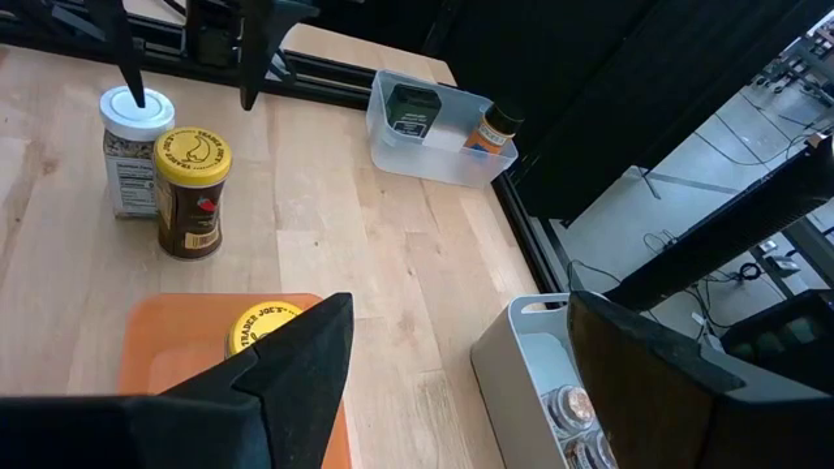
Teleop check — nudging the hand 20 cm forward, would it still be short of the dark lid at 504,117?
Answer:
Yes.
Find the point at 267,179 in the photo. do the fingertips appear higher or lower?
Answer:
The fingertips are lower in the photo.
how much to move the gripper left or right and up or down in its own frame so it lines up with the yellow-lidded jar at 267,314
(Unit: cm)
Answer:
The gripper should go 9.8 cm to the left and 7.0 cm down.
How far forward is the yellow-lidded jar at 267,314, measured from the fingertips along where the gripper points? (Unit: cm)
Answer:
11.3 cm forward.
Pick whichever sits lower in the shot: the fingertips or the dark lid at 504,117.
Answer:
In the shot, the fingertips appear lower than the dark lid at 504,117.
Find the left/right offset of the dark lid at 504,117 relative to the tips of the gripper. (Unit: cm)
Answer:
From here, 8.9 cm to the right.
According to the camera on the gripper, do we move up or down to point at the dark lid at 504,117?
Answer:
Go up.
